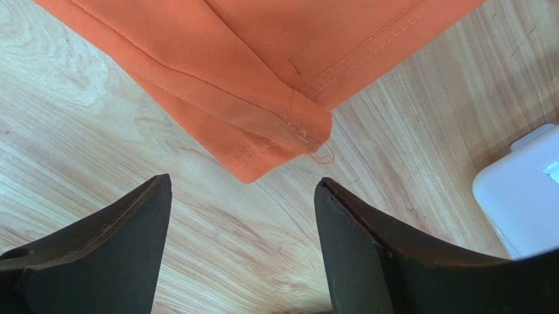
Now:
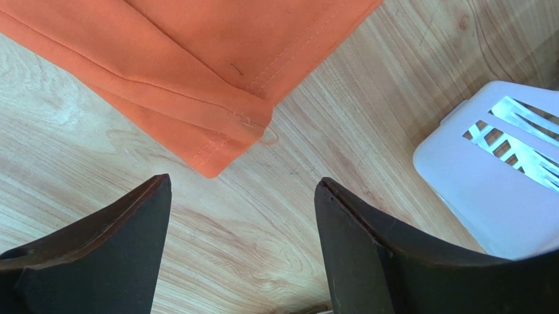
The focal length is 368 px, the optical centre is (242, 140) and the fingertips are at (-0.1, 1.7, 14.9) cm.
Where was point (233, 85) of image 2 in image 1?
[287, 84]
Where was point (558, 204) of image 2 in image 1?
out of view
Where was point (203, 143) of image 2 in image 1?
[243, 146]
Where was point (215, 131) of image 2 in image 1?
[259, 135]
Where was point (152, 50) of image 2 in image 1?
[200, 36]
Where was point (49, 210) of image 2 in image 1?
[67, 193]
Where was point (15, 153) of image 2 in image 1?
[33, 131]
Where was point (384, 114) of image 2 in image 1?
[449, 129]
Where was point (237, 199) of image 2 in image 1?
[269, 203]
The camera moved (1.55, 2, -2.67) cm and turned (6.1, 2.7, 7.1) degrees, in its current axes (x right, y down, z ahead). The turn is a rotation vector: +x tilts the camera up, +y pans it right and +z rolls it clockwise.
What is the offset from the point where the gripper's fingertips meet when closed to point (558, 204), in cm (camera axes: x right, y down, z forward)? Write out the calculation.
Match in image 1: out of view, so can't triangulate
Depth ~ 16.6 cm
Right of the camera ~ 14.5 cm
Down from the camera ~ 2.9 cm
From the fingertips = (right, down, depth) - fingertips = (14.5, 2.9, 16.6) - (-0.1, 1.7, 14.9) = (14.6, 1.2, 1.7) cm
Is that point where the fingertips would close? no
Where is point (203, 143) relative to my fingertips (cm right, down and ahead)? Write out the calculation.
Match in image 1: (243, 146)
Lens distortion: small
With the camera's turn undone = (243, 146) rotated by (-6.1, -2.7, -7.1) degrees = (229, 186)
Shift in y = 186 - 143 = 43 px
Pixels from centre = 186 - 140 = 46 px
Depth = (focal length * move down - pixels from centre * move ahead) / shift = (368 * 2 - 46 * (-2.67)) / 43 = (736 - (-122.82)) / 43 = 858.82 / 43 = 20.0 cm
Right of the camera = (x - centre x) * depth / focal length = (203 - 242) * 20.0 / 368 = -2.1 cm
Down from the camera = (y - centre y) * depth / focal length = (143 - 140) * 20.0 / 368 = 0.2 cm
From the fingertips = (right, down, depth) - fingertips = (-2.1, 0.2, 20.0) - (-0.1, 1.7, 14.9) = (-2.0, -1.5, 5.1) cm
Is that point where the fingertips would close? no
